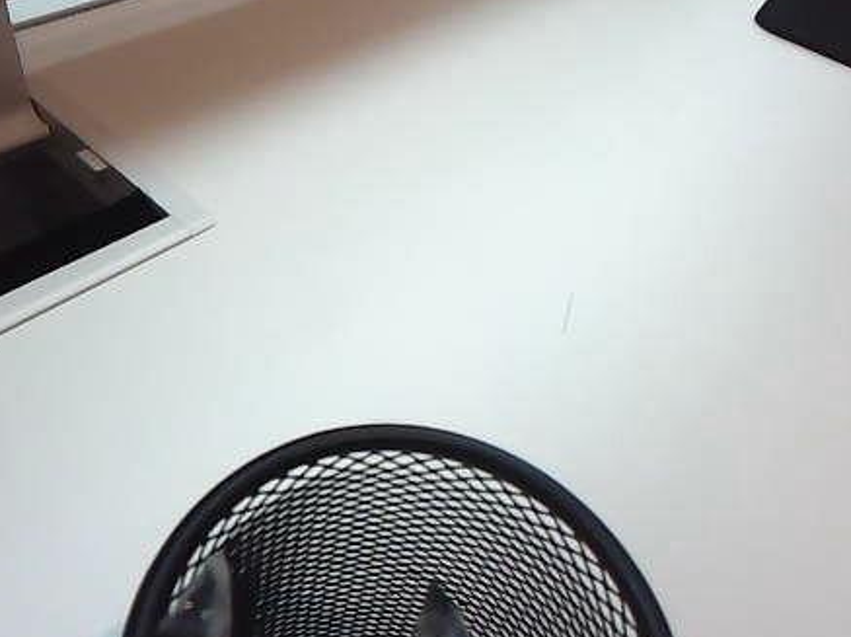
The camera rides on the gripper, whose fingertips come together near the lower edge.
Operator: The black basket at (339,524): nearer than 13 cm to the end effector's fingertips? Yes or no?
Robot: yes
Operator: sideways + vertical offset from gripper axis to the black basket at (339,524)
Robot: left by 0.5 cm / down by 5.8 cm
